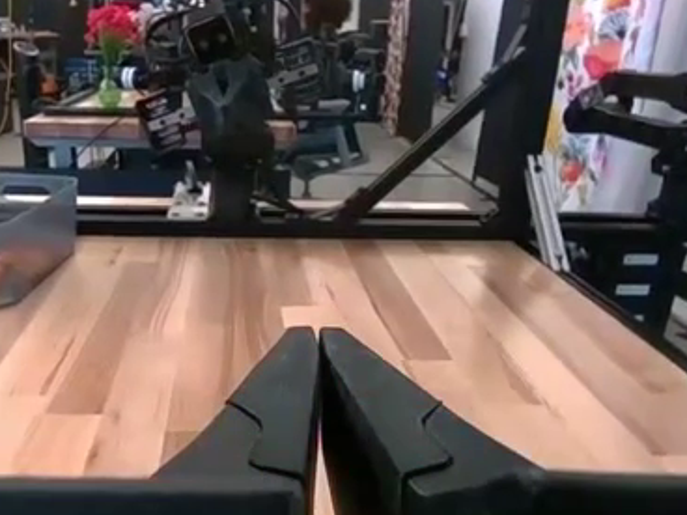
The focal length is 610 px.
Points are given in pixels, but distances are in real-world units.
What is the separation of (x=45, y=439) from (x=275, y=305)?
0.847 ft

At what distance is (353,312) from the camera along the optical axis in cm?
57.3

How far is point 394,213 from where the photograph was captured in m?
0.822

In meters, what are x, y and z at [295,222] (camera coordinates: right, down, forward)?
(-0.062, -0.044, 0.763)

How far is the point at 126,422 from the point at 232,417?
1.158 feet

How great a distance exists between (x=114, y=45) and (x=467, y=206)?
150.3cm

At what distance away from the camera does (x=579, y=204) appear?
3.652 metres

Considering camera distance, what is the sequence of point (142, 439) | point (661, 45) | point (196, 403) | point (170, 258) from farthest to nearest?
1. point (661, 45)
2. point (170, 258)
3. point (196, 403)
4. point (142, 439)

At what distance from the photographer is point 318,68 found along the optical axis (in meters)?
0.587

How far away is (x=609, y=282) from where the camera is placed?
848mm

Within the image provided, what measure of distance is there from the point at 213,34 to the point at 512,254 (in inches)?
17.19

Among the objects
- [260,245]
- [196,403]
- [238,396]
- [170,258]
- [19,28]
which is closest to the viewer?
[238,396]

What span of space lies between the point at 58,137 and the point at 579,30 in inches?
124.37

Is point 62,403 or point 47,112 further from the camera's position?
point 47,112

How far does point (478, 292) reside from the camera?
2.105 feet

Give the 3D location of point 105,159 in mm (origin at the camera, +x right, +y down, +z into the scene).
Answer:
(-688, -284, 1676)

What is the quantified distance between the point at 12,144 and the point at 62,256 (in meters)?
5.041

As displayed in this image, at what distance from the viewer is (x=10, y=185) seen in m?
0.646

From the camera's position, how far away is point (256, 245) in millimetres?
729

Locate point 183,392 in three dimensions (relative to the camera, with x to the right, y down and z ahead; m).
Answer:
(-0.115, 0.097, 0.424)

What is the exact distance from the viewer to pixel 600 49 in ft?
11.296

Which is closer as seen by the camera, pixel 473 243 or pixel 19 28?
pixel 473 243

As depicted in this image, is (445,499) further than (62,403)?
No
